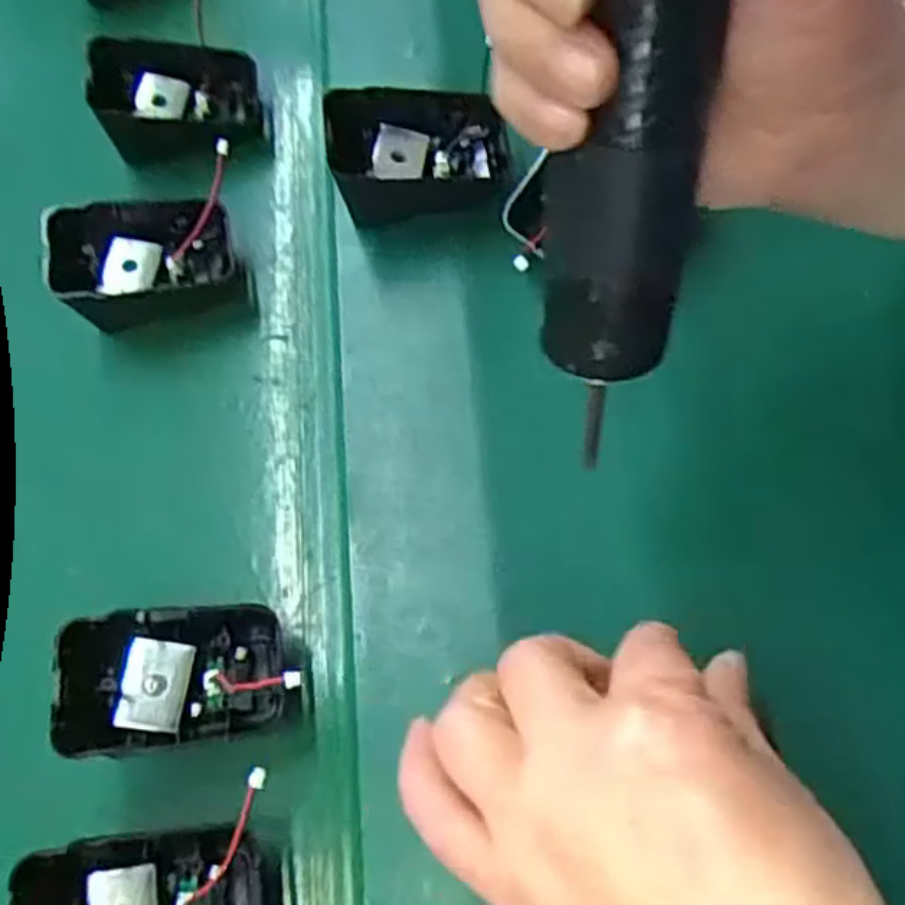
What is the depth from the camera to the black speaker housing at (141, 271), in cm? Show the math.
Edges: (45, 285), (246, 262)
Real span parallel to the image plane ≈ 8.0 cm
Span in the image = sqrt((246 - 45)^2 + (285 - 262)^2) = 202 px
Focal length ≈ 920 px
Depth = focal length * real span / span in the image = 920 * 8.0 / 202 = 36.4 cm
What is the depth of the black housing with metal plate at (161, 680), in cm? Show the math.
Edges: (50, 716), (304, 672)
Real span parallel to the image plane ≈ 8.3 cm
Span in the image = sqrt((304 - 50)^2 + (716 - 672)^2) = 258 px
Depth = focal length * real span / span in the image = 920 * 8.3 / 258 = 29.6 cm
